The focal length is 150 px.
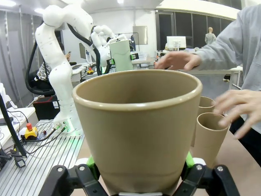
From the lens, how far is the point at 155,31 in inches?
210.77

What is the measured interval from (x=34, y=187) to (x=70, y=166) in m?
0.205

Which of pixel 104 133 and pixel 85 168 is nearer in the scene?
pixel 104 133

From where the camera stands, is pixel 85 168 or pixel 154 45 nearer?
pixel 85 168

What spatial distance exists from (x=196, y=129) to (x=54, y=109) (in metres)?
2.220

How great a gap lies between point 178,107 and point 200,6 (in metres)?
6.539

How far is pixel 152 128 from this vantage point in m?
0.068

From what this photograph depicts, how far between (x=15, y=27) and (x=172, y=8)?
17.636 ft

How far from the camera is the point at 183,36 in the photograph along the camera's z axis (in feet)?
16.081

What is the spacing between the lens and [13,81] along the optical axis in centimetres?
283.6

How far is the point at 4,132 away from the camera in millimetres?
665

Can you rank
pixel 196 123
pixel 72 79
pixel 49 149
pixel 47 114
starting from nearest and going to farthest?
1. pixel 196 123
2. pixel 49 149
3. pixel 47 114
4. pixel 72 79

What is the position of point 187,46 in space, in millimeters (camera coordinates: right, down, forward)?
(2282, -2109, 5513)

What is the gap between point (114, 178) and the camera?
0.089 m

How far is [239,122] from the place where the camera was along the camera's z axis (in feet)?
1.995

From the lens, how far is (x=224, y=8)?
4.505 meters

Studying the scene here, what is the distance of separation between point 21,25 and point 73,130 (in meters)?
3.979

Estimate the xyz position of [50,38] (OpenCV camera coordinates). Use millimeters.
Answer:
(-403, -301, 643)

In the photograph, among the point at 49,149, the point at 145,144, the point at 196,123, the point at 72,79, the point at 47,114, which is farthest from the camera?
the point at 72,79

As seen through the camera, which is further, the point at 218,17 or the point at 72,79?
the point at 218,17

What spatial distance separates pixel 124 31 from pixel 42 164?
5.525 meters

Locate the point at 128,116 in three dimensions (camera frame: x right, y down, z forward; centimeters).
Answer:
(-0.1, 0.8, 6.5)

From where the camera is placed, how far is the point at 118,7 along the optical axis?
4.937 m
